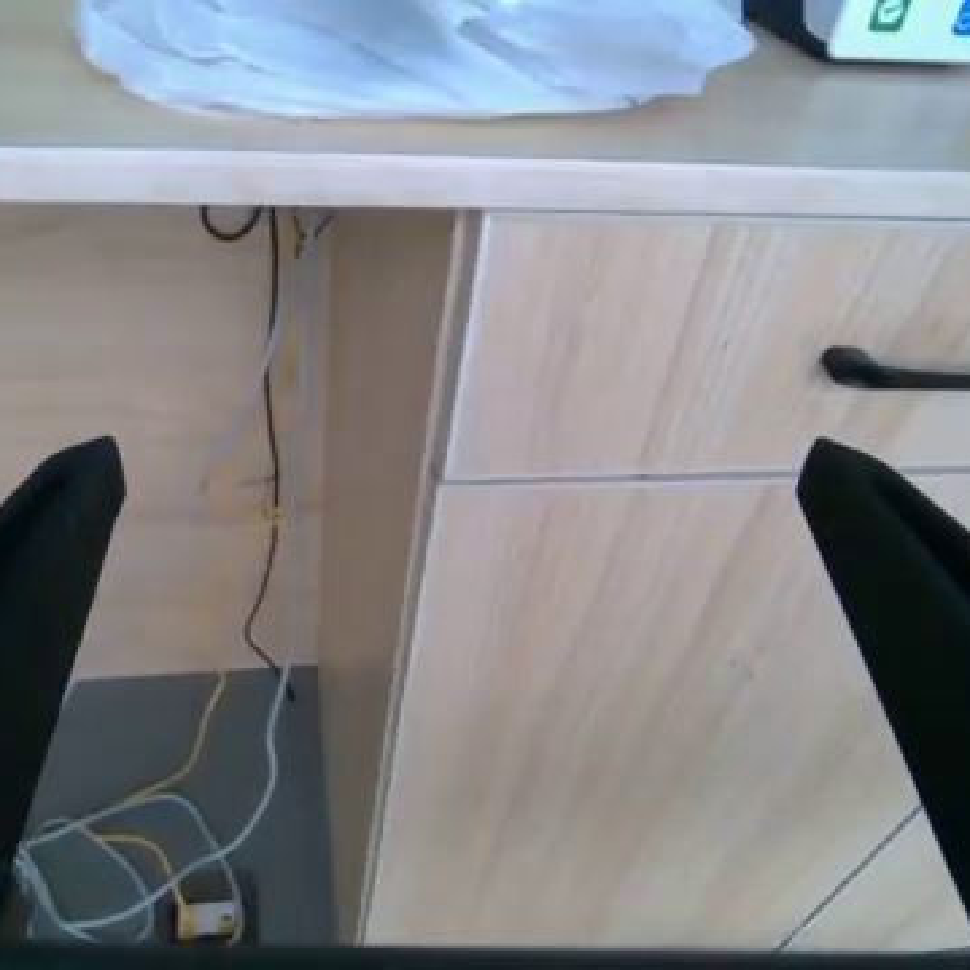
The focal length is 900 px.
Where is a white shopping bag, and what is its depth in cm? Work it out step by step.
Location: (405, 49)
Opposite edges: (84, 59), (742, 59)
Span in pixels = 742 - 84 = 658 px
Physical span ≈ 23.0 cm
Depth = focal length · physical span / span in pixels = 900 · 23.0 / 658 = 31.5 cm
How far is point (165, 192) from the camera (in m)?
0.289
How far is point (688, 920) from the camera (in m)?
0.839
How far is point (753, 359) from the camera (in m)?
0.370
